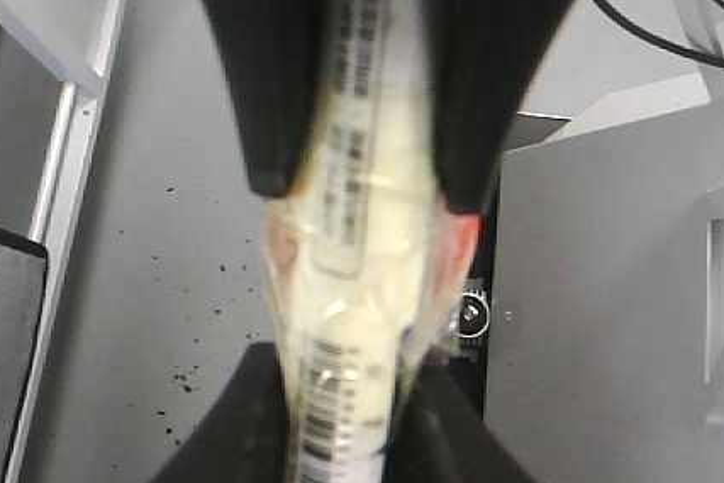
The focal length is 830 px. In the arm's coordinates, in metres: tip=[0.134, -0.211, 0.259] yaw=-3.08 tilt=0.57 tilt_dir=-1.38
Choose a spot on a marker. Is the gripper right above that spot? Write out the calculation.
Marker: pixel (350, 288)
Where the gripper would land: (338, 407)
Offset right in the image: about 0.002 m
Offset up in the image: about 0.015 m
Image right, in the arm's axes = (cos(yaw), sin(yaw)) = (cos(-3.08), sin(-3.08)) = (-0.998, -0.062)
Image up, in the arm's axes = (-sin(yaw), cos(yaw)) = (0.062, -0.998)
Move = offset right * image right + offset up * image up = 0.002 * (-0.998, -0.062) + 0.015 * (0.062, -0.998) = (-0.001, -0.015) m
Target = tip + move = (0.134, -0.211) + (-0.001, -0.015) = (0.133, -0.226) m
Length of the move = sqrt((-0.001)^2 + (-0.015)^2) = 0.015 m
Lined up (within 0.02 m)? 0.015 < 0.02, so yes
